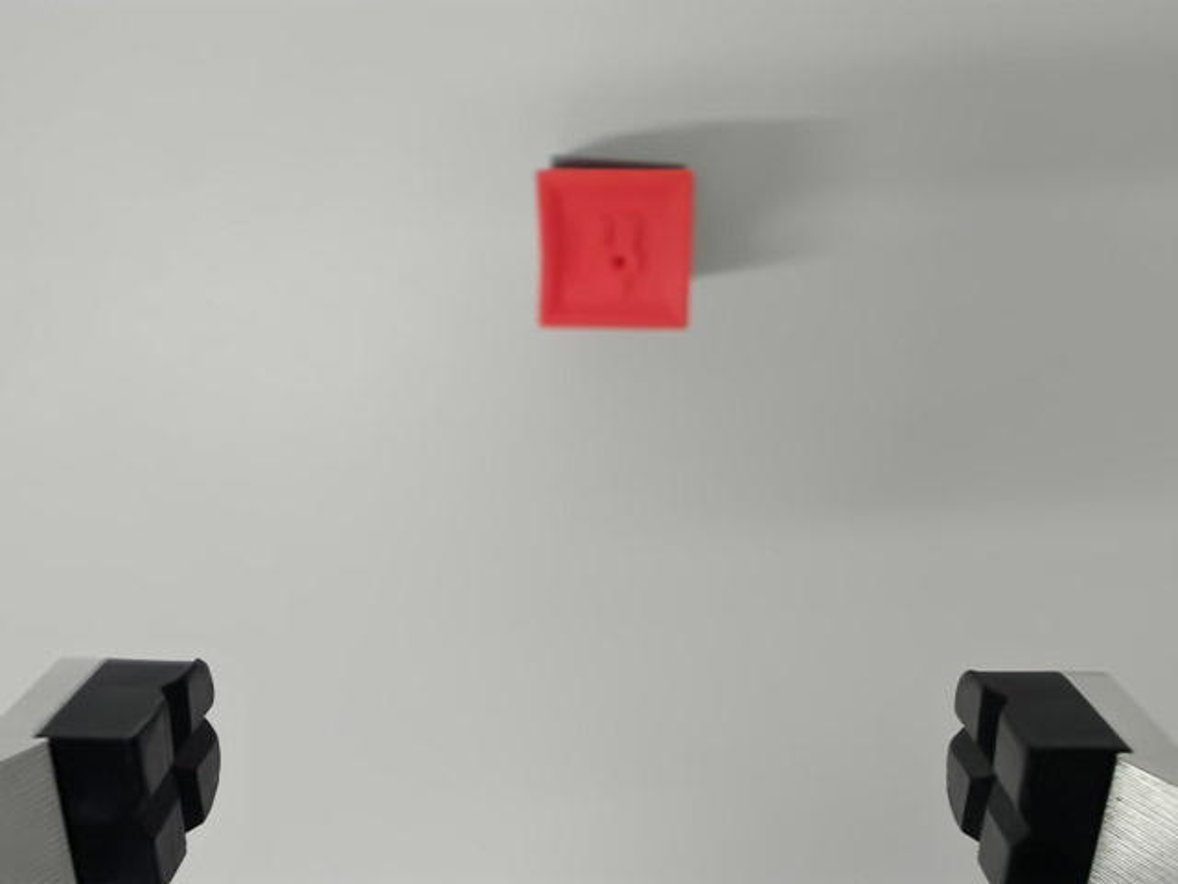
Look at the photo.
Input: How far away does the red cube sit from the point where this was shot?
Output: 32.9 centimeters
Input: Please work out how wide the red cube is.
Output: 5.3 centimeters
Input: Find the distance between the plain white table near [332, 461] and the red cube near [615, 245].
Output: 20.6 centimeters
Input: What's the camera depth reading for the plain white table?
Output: 46.0 centimeters
